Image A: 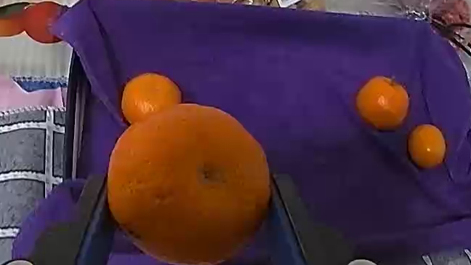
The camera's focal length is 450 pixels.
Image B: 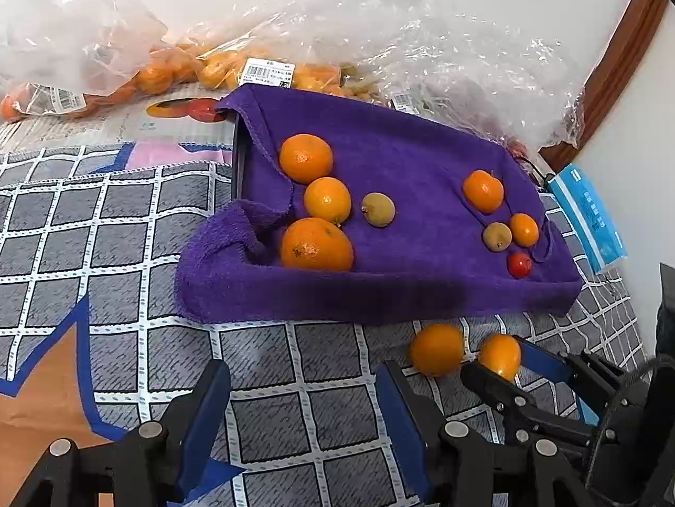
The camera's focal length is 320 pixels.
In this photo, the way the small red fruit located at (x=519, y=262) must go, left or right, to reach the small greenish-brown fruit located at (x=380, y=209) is left.
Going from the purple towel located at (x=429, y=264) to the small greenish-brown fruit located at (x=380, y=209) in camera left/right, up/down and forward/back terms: 1.5 inches to the left, 1.5 inches up and 0.3 inches back.
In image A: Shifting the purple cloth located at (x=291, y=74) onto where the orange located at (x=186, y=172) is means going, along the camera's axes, 3.3 inches to the left, 0.8 inches down and 10.3 inches back.
